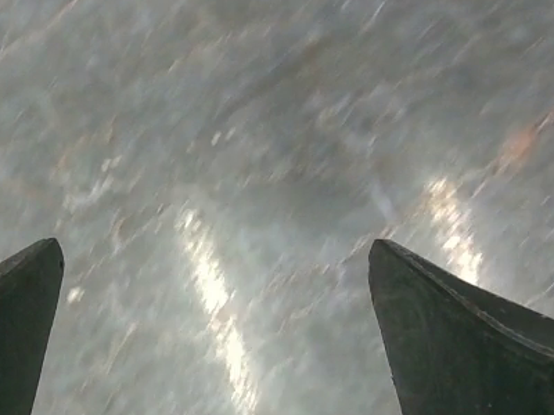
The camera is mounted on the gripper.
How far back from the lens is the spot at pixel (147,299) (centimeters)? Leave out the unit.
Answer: 28.2
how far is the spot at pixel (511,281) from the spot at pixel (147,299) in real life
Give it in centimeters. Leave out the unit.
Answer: 17.5
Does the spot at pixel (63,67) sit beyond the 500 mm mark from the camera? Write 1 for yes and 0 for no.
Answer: 0
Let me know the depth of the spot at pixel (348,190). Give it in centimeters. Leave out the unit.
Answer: 25.8
